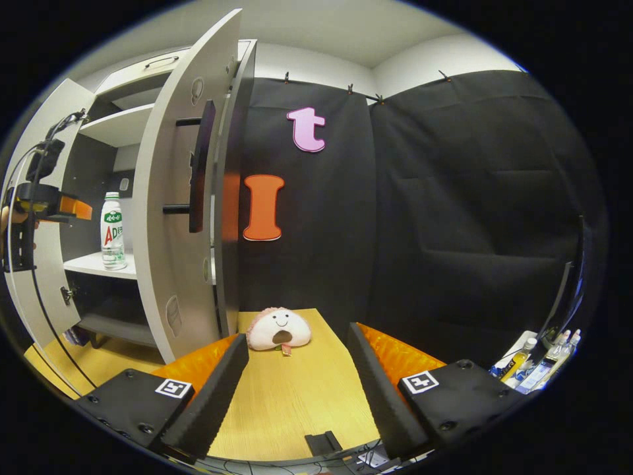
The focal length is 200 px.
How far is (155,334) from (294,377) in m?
0.41

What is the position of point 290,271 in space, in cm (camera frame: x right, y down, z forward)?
(-10.3, 15.3, 78.7)

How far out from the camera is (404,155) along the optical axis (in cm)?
70.8

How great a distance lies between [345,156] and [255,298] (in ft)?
2.57

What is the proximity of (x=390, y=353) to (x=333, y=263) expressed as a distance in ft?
2.45

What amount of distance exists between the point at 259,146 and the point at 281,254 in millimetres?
506

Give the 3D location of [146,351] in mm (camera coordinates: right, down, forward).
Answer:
(-507, 384, 313)

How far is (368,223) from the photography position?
0.86m

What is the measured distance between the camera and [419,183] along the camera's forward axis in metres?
0.67

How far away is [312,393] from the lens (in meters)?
0.33

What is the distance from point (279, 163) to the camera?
0.72 metres

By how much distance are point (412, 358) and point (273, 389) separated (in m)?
0.45

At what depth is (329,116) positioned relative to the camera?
2.527 ft

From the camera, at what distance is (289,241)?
0.77m

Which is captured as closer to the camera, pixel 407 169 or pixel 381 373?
pixel 381 373

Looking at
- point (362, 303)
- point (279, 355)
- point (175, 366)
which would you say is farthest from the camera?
point (362, 303)

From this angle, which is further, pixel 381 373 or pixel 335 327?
pixel 335 327

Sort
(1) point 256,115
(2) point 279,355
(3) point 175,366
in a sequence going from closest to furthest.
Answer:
1. (3) point 175,366
2. (2) point 279,355
3. (1) point 256,115

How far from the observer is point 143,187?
0.13 m

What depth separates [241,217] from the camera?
0.69 m

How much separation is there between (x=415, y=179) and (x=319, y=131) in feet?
1.53

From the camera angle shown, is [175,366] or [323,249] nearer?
[175,366]

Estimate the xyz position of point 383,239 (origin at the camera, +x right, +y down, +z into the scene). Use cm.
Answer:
(29.0, 0.4, 82.7)
